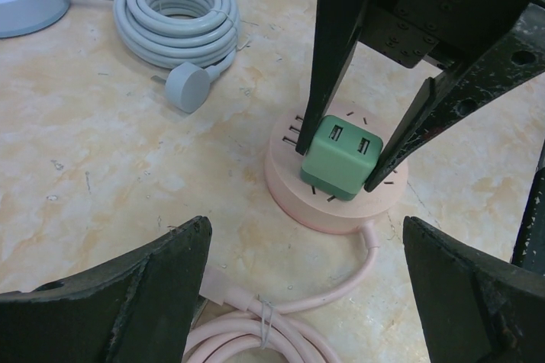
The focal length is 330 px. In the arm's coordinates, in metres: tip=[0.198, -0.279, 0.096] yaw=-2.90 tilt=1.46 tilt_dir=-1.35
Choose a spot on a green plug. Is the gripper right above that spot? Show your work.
Green plug: at (343, 152)
Spot straight below the gripper: (281, 279)
Error right in the image ≈ 0.024 m
Error up in the image ≈ 0.052 m
Image right, in the arm's axes = (cos(yaw), sin(yaw)) = (cos(-2.90), sin(-2.90)) = (-0.971, -0.239)
Image up, in the arm's axes = (-sin(yaw), cos(yaw)) = (0.239, -0.971)
Move = error right × image right + error up × image up = 0.024 × (-0.971, -0.239) + 0.052 × (0.239, -0.971) = (-0.011, -0.056) m
Target = tip + move = (0.198, -0.279) + (-0.011, -0.056) = (0.187, -0.335) m
Length of the move = √((-0.011)² + (-0.056)²) = 0.057 m
Lined up (within 0.02 m)? 0.057 ≥ 0.02, so no
